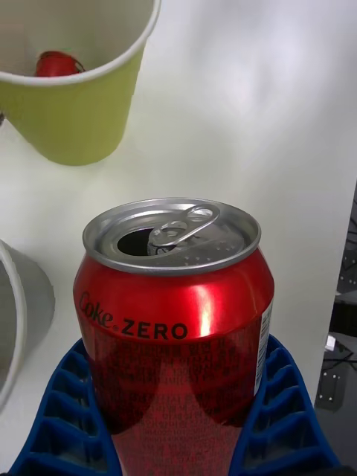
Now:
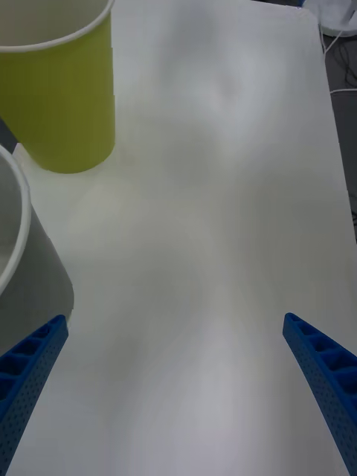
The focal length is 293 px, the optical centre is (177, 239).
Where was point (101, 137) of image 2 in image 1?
[112, 136]
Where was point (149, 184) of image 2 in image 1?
[154, 194]
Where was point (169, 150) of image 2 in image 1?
[182, 155]
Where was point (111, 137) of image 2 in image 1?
[123, 132]
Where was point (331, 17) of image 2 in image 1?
out of view
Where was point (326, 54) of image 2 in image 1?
out of view
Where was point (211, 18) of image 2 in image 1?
out of view
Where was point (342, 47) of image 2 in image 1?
out of view
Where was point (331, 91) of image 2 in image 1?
out of view
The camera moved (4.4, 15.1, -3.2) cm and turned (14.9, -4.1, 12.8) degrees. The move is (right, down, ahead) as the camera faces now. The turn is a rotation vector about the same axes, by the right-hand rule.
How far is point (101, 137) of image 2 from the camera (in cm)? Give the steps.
Same point in image 1: (112, 136)
Lens distortion: small
With the camera's turn undone = (112, 136) rotated by (-14.9, 4.1, -12.8) degrees = (125, 230)
Parallax in y = 230 − 137 = 93 px
Pixels from centre = 230 − 239 = -9 px
Depth = (focal length × move down − pixels from centre × move ahead) / parallax = (293 × 15.1 − (-9) × (-3.2)) / 93 = (4424.3 − 28.8) / 93 = 4395.5 / 93 = 47.3 cm
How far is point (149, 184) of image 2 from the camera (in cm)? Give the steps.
Same point in image 1: (154, 194)
Lens distortion: small
With the camera's turn undone = (154, 194) rotated by (-14.9, 4.1, -12.8) degrees = (174, 274)
Parallax in y = 274 − 184 = 90 px
Pixels from centre = 274 − 239 = 35 px
Depth = (focal length × move down − pixels from centre × move ahead) / parallax = (293 × 15.1 − 35 × (-3.2)) / 90 = (4424.3 − (-112)) / 90 = 4536.3 / 90 = 50.4 cm
